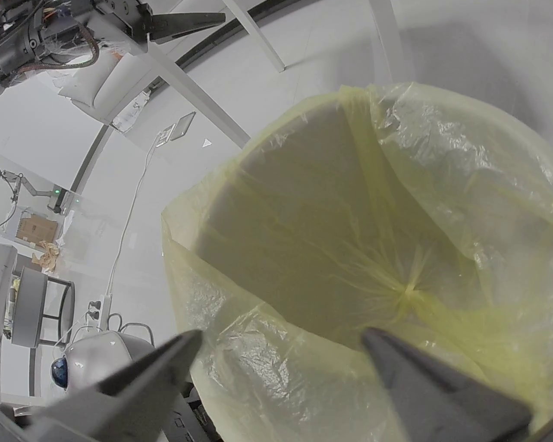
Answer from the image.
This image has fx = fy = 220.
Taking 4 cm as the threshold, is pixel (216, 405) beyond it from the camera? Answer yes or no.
yes
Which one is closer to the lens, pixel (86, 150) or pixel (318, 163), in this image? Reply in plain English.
That's pixel (318, 163).
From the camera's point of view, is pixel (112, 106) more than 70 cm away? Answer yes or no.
yes
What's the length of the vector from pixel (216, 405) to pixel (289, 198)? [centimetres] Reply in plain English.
15.3 cm or so.
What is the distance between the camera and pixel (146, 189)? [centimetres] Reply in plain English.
87.2 cm, roughly.
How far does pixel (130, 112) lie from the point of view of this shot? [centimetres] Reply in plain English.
The camera is 195.0 cm from pixel (130, 112).
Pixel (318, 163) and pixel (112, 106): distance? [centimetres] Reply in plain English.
Best guess: 227.6 cm.
